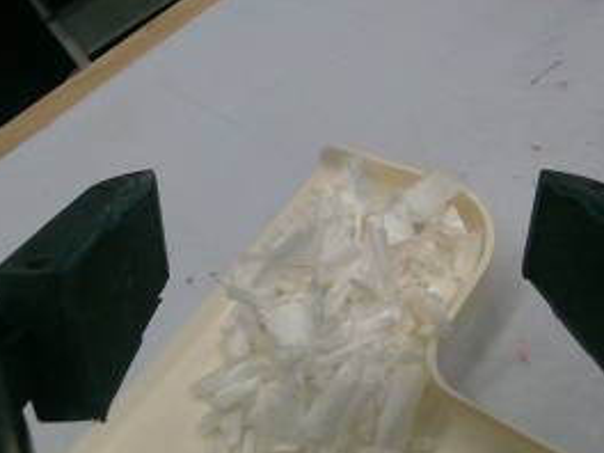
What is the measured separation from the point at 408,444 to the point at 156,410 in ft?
0.325

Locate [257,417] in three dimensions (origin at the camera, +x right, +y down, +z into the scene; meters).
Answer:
(-0.016, 0.069, 0.178)

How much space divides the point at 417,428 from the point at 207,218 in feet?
0.485

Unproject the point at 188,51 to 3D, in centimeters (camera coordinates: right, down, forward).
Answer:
(-8.6, -13.3, 38.0)

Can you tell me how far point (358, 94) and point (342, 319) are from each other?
15.2 cm

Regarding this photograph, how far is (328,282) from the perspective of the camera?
17.9 centimetres

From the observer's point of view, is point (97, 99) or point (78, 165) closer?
point (78, 165)

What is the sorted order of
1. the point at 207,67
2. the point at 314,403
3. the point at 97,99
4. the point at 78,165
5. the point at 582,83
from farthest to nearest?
the point at 97,99
the point at 207,67
the point at 78,165
the point at 582,83
the point at 314,403

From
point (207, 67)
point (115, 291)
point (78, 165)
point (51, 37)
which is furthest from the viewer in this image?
point (51, 37)

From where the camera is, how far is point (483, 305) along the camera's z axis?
177mm

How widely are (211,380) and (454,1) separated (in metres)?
0.266

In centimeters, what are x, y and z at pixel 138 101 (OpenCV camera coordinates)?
(-11.6, -8.9, 35.8)

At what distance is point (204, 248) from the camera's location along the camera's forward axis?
0.243 meters

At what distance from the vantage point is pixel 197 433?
0.600ft

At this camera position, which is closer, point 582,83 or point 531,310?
point 531,310

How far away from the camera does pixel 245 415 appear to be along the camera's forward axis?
181mm

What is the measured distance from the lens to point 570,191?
3.56 inches

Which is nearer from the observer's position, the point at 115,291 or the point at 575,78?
the point at 115,291

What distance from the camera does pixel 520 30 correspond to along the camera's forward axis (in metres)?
0.268

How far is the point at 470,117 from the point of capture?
0.238m

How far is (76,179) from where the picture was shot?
0.319 meters

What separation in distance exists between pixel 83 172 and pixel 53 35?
1.423 metres
